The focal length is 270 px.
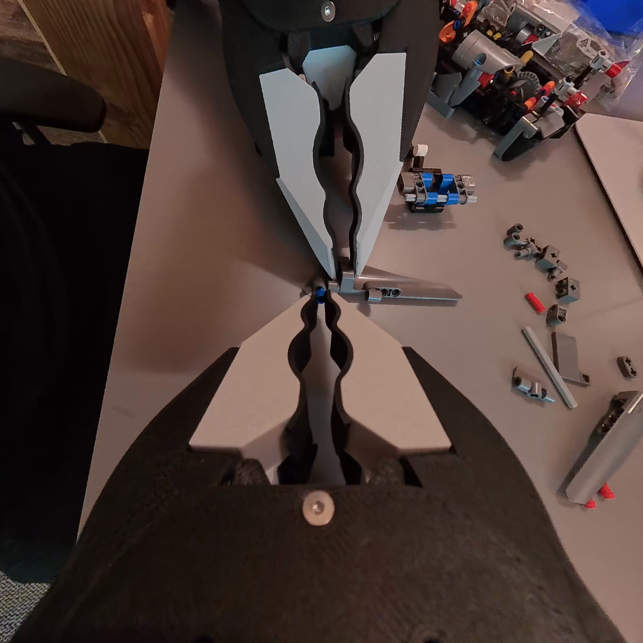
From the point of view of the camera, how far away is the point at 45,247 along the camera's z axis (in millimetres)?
222

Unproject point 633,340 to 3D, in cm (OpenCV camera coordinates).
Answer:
(23.1, 1.4, 20.0)

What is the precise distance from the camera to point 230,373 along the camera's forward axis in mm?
83

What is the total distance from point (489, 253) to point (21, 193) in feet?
1.24

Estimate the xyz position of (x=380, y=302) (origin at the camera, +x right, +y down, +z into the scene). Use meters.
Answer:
(0.038, -0.012, 0.175)

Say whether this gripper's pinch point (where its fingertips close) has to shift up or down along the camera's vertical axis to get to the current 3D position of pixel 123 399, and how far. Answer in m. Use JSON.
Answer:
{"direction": "down", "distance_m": 0.053}

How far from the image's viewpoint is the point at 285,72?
0.12 m

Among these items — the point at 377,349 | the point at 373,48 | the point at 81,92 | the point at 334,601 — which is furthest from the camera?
the point at 81,92

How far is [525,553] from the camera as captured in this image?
0.05 m

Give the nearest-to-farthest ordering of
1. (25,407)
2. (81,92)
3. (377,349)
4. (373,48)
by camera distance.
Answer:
1. (377,349)
2. (373,48)
3. (25,407)
4. (81,92)

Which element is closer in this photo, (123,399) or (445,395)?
(445,395)

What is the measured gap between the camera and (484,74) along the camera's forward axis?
0.734 feet

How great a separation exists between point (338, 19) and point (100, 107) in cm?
45.0

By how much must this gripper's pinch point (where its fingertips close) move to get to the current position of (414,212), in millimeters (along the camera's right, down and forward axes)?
(69, -67, 49)

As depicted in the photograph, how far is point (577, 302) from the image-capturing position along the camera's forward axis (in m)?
0.20

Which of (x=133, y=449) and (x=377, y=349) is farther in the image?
(x=377, y=349)

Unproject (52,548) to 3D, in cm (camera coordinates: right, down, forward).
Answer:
(-24.9, 21.0, 25.0)

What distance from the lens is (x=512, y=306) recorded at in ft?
0.63

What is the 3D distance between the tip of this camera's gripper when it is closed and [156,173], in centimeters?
13.8

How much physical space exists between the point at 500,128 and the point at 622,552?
12.49 inches

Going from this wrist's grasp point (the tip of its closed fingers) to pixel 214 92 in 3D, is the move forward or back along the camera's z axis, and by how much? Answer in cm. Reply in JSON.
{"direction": "forward", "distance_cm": 5.7}

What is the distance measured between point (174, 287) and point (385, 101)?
14.3cm

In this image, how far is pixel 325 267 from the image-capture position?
16.0 cm

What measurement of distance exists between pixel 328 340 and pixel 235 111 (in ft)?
0.63

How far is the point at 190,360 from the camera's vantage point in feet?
0.47

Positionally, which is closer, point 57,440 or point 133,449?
point 133,449
